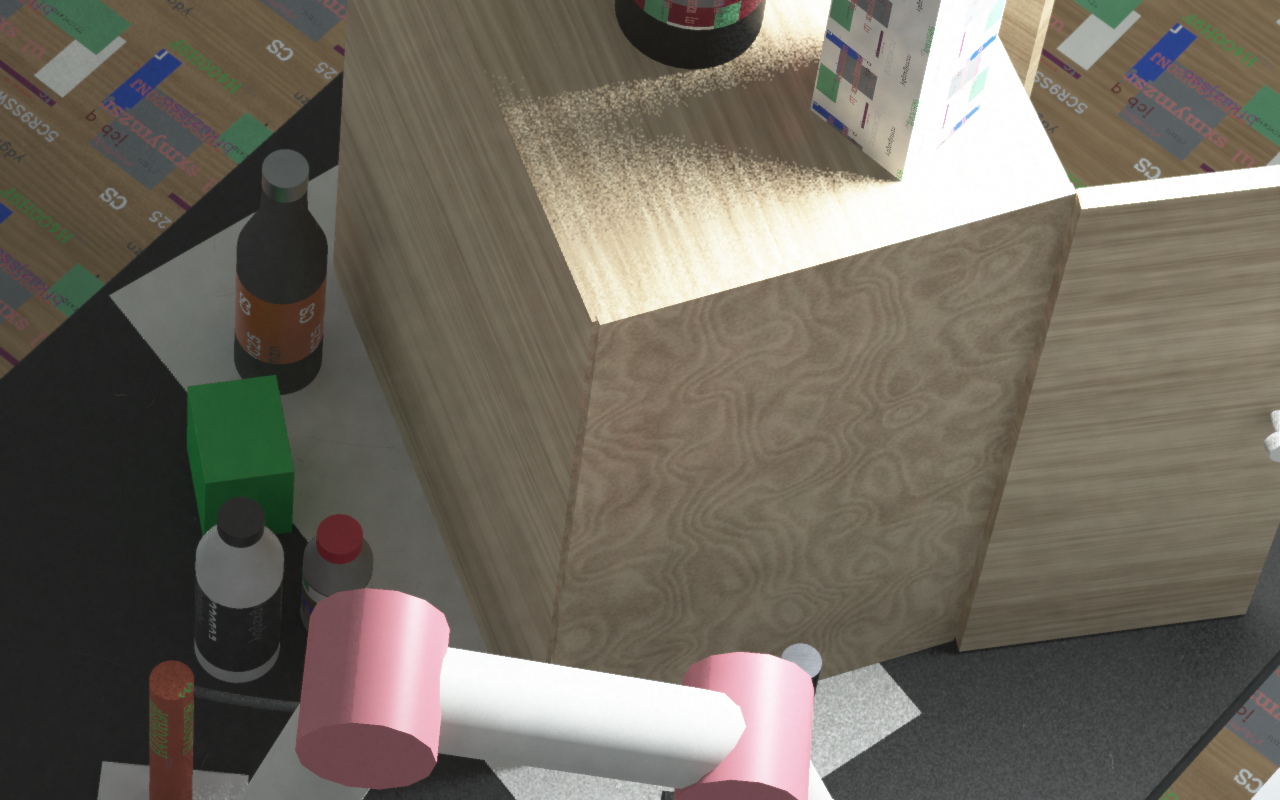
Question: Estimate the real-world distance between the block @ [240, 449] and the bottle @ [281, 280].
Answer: As the crow flies, the block @ [240, 449] to the bottle @ [281, 280] is 0.11 m.

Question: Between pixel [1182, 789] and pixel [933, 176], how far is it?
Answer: distance from pixel [933, 176] to pixel [1182, 789] is roughly 1.57 m

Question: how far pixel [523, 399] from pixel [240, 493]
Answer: Straight-line distance, pixel [523, 399] to pixel [240, 493]: 0.33 m.

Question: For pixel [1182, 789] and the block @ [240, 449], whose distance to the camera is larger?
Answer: Of pixel [1182, 789] and the block @ [240, 449], the more distant from the viewpoint is pixel [1182, 789].

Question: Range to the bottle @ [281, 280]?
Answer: The distance from the camera to the bottle @ [281, 280] comes out to 3.42 m.

